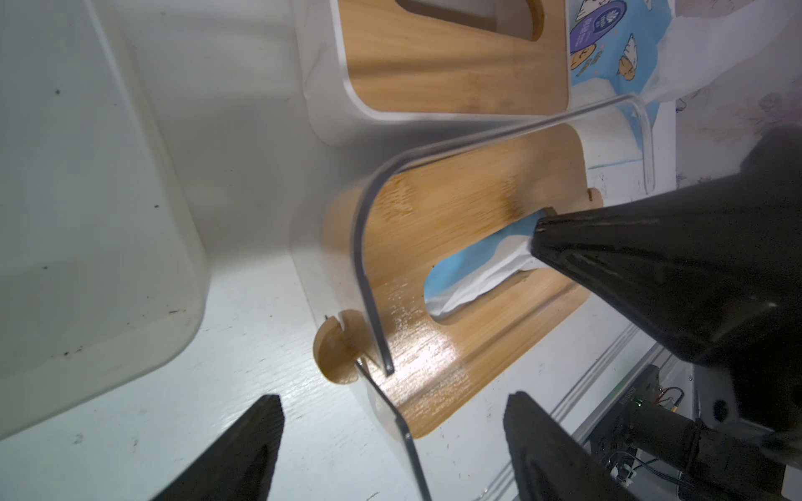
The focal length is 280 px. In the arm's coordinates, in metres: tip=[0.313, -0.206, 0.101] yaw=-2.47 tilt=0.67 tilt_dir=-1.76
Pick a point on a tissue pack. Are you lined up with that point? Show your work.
Tissue pack: pixel (624, 65)
Spot straight below the gripper: (319, 327)
Offset right in the picture: about 0.236 m
Offset up in the picture: about 0.181 m
Picture right, in the arm's axes = (cos(yaw), sin(yaw)) = (cos(-2.47), sin(-2.47)) = (-0.783, -0.622)
Picture up, in the arm's axes = (-sin(yaw), cos(yaw)) = (0.622, -0.783)
Move = offset right * picture right + offset up * picture up = 0.236 * (-0.783, -0.622) + 0.181 * (0.622, -0.783) = (-0.072, -0.289) m
Target = tip + move = (0.313, -0.206) + (-0.072, -0.289) = (0.241, -0.495) m
Distance to move = sqrt((-0.072)^2 + (-0.289)^2) = 0.298 m
Lined up (within 0.02 m)? 0.298 >= 0.02, so no
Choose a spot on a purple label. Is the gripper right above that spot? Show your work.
Purple label: pixel (593, 31)
Spot straight below the gripper: (319, 327)
Offset right in the picture: about 0.244 m
Offset up in the picture: about 0.224 m
Picture right, in the arm's axes = (cos(yaw), sin(yaw)) = (cos(-2.47), sin(-2.47)) = (-0.783, -0.622)
Picture up, in the arm's axes = (-sin(yaw), cos(yaw)) = (0.622, -0.783)
Move = offset right * picture right + offset up * picture up = 0.244 * (-0.783, -0.622) + 0.224 * (0.622, -0.783) = (-0.052, -0.327) m
Target = tip + move = (0.313, -0.206) + (-0.052, -0.327) = (0.261, -0.533) m
Distance to move = sqrt((-0.052)^2 + (-0.327)^2) = 0.331 m
Lined up (within 0.02 m)? 0.331 >= 0.02, so no
